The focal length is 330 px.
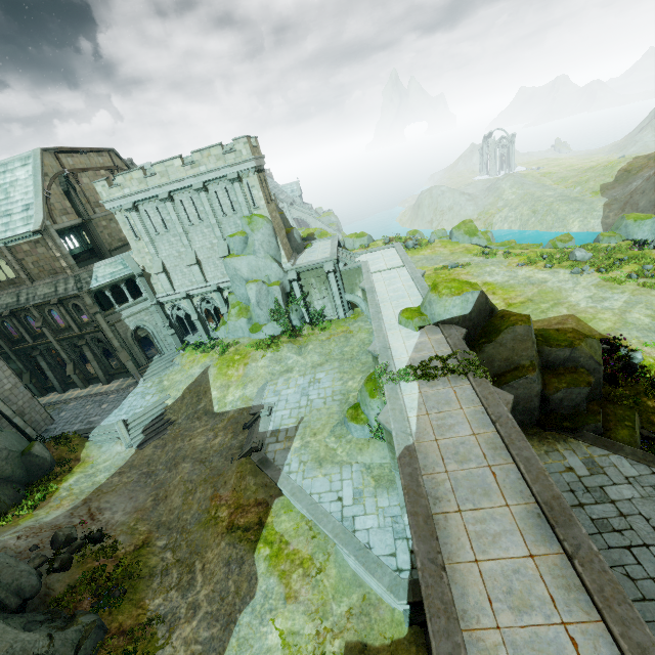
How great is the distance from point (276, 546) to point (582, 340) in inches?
718

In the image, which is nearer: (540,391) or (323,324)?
(540,391)

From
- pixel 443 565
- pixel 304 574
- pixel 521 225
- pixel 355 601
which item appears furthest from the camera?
pixel 521 225

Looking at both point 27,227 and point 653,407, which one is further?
point 27,227

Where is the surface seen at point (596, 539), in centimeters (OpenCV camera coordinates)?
(979, 774, 1193)

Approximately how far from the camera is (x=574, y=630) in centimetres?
673

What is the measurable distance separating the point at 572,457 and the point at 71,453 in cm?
3194

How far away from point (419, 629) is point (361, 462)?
272 inches

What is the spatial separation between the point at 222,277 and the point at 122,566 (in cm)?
2226

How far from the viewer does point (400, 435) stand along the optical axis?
1188cm

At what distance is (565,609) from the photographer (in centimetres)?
705

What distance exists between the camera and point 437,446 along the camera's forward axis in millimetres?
11359

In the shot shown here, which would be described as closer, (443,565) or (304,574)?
(443,565)

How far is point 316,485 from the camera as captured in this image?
1678cm

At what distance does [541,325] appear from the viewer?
920 inches

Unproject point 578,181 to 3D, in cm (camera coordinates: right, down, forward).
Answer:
(4869, -2826, 6347)

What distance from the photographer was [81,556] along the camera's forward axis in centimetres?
1662

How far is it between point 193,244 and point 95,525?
72.2ft

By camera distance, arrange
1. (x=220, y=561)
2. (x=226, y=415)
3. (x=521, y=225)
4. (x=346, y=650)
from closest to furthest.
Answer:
1. (x=346, y=650)
2. (x=220, y=561)
3. (x=226, y=415)
4. (x=521, y=225)

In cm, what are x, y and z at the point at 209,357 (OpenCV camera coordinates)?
(-1109, 283, 3072)

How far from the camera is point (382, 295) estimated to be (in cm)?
2341

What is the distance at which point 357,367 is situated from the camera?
81.3 ft

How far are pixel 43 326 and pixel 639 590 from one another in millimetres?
41311
